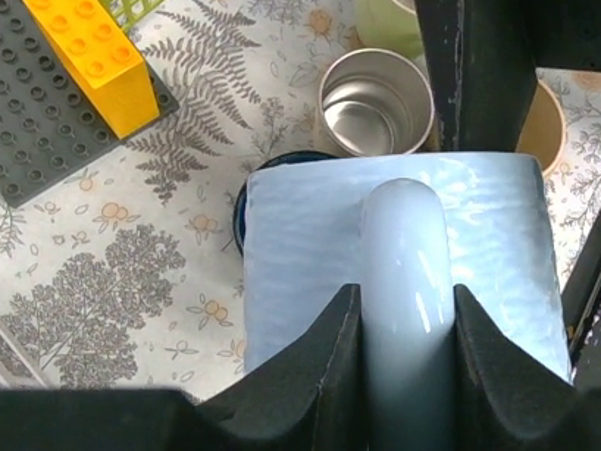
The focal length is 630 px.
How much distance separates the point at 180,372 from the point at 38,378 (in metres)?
0.086

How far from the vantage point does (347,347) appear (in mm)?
104

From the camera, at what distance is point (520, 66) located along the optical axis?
186mm

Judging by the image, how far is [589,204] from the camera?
0.504 m

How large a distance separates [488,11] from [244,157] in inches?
13.11

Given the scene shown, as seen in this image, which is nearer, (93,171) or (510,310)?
(510,310)

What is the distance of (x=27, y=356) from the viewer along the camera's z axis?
44.5 centimetres

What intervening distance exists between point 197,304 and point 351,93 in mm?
184

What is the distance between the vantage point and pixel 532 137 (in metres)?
0.442

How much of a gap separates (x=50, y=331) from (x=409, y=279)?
383 mm

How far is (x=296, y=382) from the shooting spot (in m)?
0.087

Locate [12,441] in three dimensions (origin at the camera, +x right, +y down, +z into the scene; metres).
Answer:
(-0.015, 0.011, 0.036)

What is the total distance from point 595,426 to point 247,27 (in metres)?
0.495

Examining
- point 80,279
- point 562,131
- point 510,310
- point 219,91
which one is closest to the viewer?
point 510,310

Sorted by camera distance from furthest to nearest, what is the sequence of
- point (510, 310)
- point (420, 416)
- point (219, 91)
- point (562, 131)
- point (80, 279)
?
point (219, 91) > point (80, 279) > point (562, 131) > point (510, 310) > point (420, 416)

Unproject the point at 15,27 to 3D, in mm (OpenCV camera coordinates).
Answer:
(-191, -136, 470)

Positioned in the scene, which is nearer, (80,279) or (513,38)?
(513,38)

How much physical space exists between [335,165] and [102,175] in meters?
0.341

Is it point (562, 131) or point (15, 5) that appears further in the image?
point (15, 5)

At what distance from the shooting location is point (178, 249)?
0.465m

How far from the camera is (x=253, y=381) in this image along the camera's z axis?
9.0cm

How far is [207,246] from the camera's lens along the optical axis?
468 millimetres

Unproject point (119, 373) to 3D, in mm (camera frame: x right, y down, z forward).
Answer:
(-116, 98, 448)
